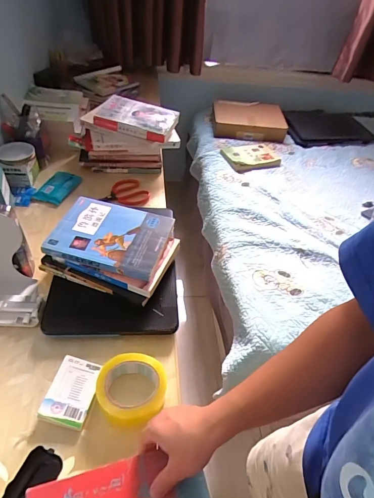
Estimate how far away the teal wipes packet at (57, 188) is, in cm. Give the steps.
Opposite edges: (33, 199), (81, 177)
Actual size ≈ 14.6 cm
Apparent size = √((81 − 33)² + (199 − 177)²) = 53 px
Focal length ≈ 330 px
Distance from the camera = focal length × actual size ÷ apparent size = 330 × 14.6 ÷ 53 = 90.9 cm
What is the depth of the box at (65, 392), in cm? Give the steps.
Opposite edges: (83, 359), (57, 424)
Actual size ≈ 11.5 cm
Apparent size = √((83 − 57)² + (424 − 359)²) = 70 px
Distance from the camera = focal length × actual size ÷ apparent size = 330 × 11.5 ÷ 70 = 54.2 cm
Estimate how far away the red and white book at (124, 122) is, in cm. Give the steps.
Opposite edges: (81, 117), (169, 137)
Actual size ≈ 26.4 cm
Apparent size = √((169 − 81)² + (137 − 117)²) = 90 px
Distance from the camera = focal length × actual size ÷ apparent size = 330 × 26.4 ÷ 90 = 96.8 cm
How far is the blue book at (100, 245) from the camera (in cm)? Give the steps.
Opposite edges: (57, 224), (163, 251)
Actual size ≈ 22.8 cm
Apparent size = √((163 − 57)² + (251 − 224)²) = 109 px
Distance from the camera = focal length × actual size ÷ apparent size = 330 × 22.8 ÷ 109 = 69.0 cm
